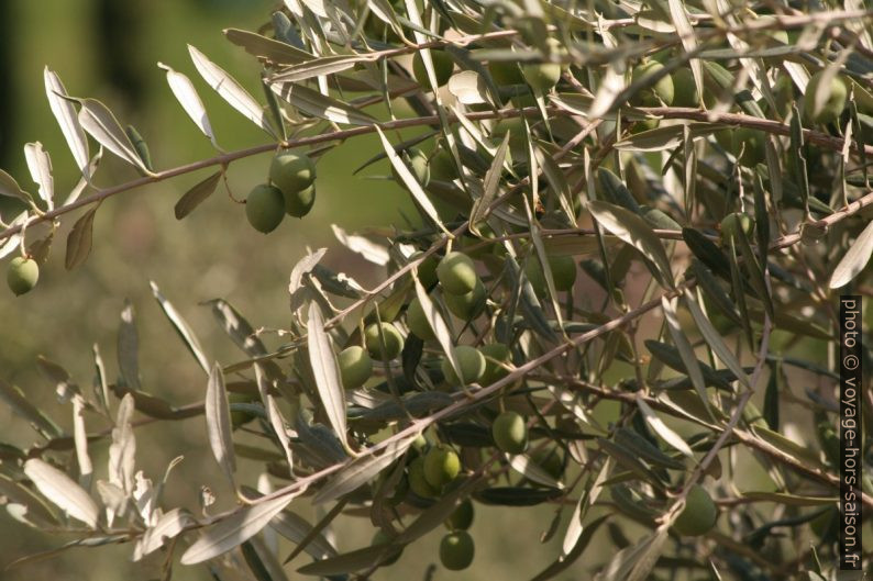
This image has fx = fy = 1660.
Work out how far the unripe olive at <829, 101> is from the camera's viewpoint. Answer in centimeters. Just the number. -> 66.2
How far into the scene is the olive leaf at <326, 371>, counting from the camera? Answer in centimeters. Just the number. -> 65.2
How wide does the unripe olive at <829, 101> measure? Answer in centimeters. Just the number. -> 1.7
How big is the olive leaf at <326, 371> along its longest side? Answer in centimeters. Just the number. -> 5.7
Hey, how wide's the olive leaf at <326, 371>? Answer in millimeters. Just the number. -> 10
